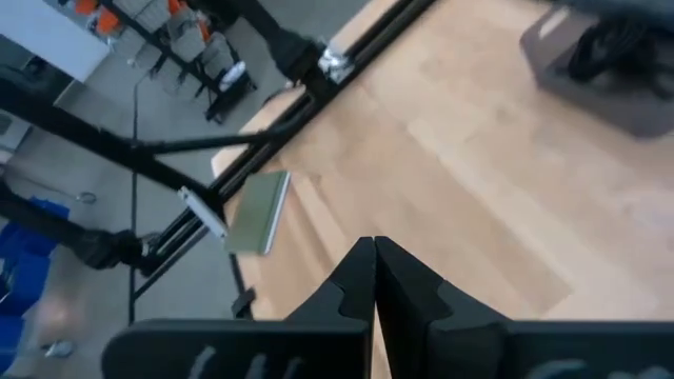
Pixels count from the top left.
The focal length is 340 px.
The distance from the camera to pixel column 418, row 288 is 0.069 meters.
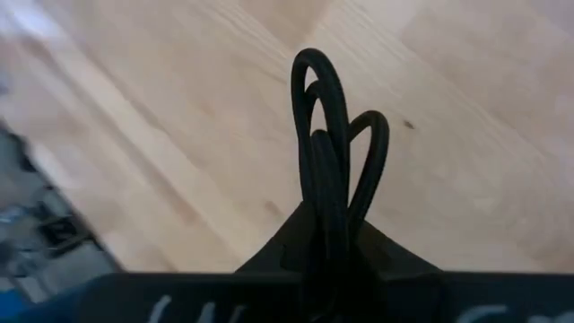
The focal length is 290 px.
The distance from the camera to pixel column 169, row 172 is 0.302 meters.
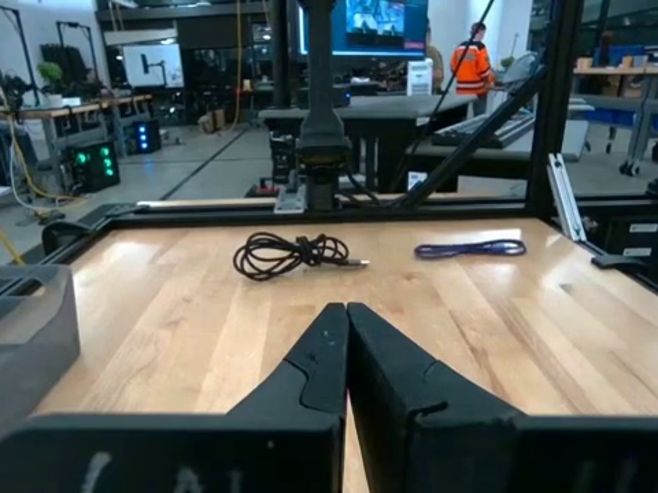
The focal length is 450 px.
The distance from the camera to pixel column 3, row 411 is 0.287 meters.
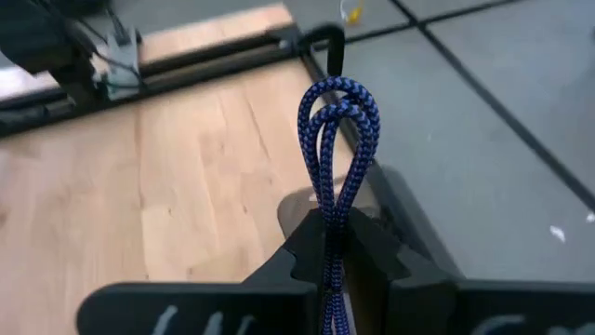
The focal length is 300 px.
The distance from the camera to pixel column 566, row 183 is 1.328 meters.
